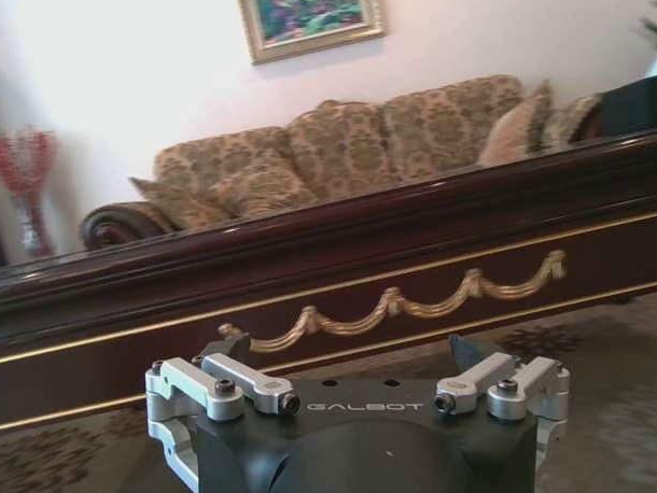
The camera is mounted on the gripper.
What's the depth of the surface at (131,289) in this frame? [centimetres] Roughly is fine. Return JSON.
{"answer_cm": 53}
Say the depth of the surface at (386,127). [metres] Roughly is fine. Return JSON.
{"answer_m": 2.27}
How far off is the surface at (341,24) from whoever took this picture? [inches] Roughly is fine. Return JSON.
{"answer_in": 97}
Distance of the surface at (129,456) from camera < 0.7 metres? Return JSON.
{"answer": false}
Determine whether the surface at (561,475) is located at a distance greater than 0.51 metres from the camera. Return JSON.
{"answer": true}
